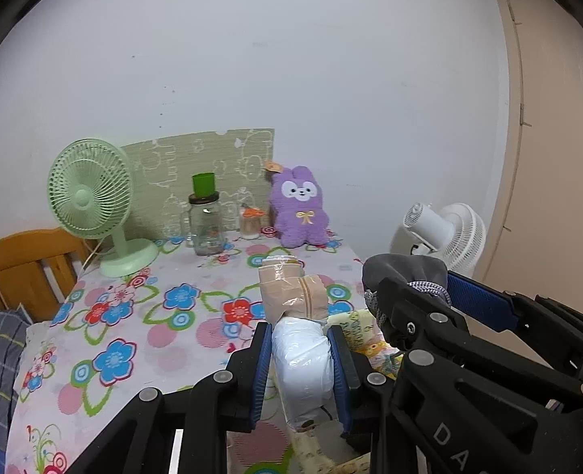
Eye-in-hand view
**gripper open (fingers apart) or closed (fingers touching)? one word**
Open

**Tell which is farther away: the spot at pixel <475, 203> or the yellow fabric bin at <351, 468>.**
The spot at pixel <475, 203>

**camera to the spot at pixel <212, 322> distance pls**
37.0 centimetres

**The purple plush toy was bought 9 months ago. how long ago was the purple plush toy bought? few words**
9 months ago

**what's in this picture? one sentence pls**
A black gripper reaches over a table with a floral cloth, with a fan, a jar and a plush toy toward the back and a patterned bin near the fingers.

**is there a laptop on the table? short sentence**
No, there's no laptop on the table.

